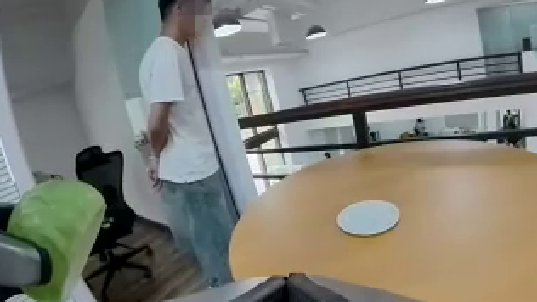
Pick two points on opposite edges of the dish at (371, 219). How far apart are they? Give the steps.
True size ≈ 15.6 cm
Edge pixels: (337, 218), (398, 218)
Size in pixels = 398 - 337 = 61 px
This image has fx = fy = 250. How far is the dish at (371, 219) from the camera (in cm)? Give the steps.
Depth = focal length · true size / size in pixels = 250 · 15.6 / 61 = 63.9 cm
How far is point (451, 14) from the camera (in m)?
5.499
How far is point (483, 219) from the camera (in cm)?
48.8
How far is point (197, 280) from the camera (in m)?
1.692
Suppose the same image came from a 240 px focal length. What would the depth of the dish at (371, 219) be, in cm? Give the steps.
Depth = focal length · true size / size in pixels = 240 · 15.6 / 61 = 61.4 cm
